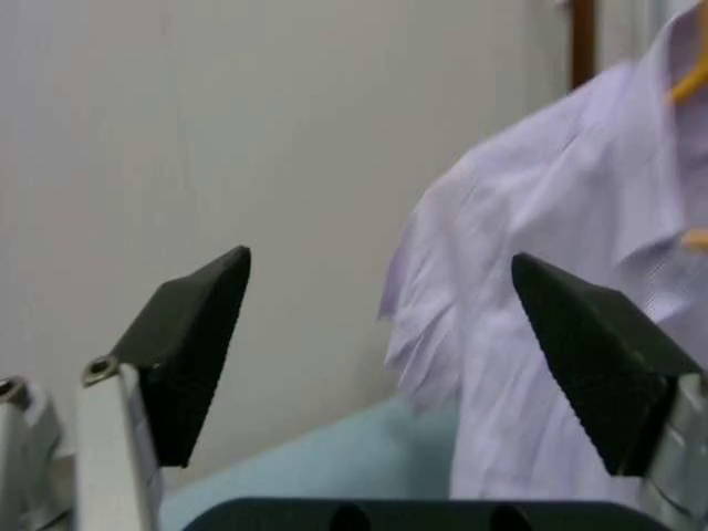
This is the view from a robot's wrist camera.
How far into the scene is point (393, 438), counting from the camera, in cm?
It's about 57.8 centimeters away.
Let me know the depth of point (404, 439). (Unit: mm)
I'd say 582 millimeters.
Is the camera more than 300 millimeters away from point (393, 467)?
Yes.
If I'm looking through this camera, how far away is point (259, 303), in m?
I'd estimate 0.679 meters.
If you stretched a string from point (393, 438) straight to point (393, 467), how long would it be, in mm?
About 32 millimeters, straight-line.
